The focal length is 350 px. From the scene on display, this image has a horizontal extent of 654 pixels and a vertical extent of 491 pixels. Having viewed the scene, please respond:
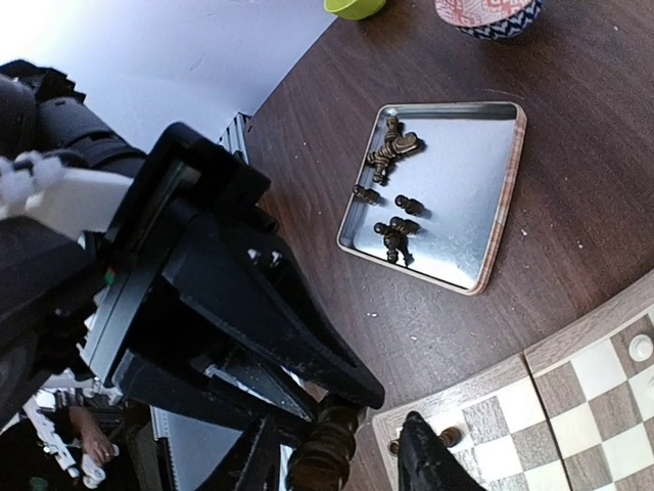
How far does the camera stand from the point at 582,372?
171mm

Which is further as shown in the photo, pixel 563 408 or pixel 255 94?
pixel 255 94

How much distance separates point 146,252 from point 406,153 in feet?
0.994

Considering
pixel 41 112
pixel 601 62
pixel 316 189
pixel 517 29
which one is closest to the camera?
pixel 41 112

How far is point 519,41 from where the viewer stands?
27.3 centimetres

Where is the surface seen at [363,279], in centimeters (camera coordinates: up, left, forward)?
(-3.8, -3.2, 35.3)

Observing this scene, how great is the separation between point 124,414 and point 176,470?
1.542 feet

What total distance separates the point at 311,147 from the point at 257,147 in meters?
0.161

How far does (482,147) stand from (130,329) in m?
0.299

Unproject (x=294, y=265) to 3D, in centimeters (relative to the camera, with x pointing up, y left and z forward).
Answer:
(-0.9, 1.5, 13.4)

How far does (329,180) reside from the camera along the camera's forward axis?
0.425m

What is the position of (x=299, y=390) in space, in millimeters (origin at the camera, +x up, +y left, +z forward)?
(-57, 13, 126)

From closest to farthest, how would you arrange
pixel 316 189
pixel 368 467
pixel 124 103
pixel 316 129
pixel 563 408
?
pixel 563 408 < pixel 368 467 < pixel 316 189 < pixel 316 129 < pixel 124 103

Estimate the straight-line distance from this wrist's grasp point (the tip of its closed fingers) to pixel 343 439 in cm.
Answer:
0.9

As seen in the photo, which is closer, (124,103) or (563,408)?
(563,408)

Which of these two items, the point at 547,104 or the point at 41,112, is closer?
the point at 41,112

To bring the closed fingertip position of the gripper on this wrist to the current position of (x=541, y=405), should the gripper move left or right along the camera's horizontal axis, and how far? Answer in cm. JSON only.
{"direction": "right", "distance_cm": 13.7}

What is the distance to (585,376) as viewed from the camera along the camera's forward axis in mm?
169

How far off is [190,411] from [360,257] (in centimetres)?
28.1

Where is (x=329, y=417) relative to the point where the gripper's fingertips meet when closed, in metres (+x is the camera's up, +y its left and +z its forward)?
(0.002, 0.002, 0.003)

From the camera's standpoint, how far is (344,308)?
361mm

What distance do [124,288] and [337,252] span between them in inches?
11.98

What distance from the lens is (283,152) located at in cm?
51.7

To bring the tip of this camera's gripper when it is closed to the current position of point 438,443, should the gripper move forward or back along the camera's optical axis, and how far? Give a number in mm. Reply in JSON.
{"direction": "back", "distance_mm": 20}

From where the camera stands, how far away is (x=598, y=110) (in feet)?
0.694

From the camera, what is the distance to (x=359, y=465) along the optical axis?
0.297 meters

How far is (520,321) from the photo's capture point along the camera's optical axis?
23.3 cm
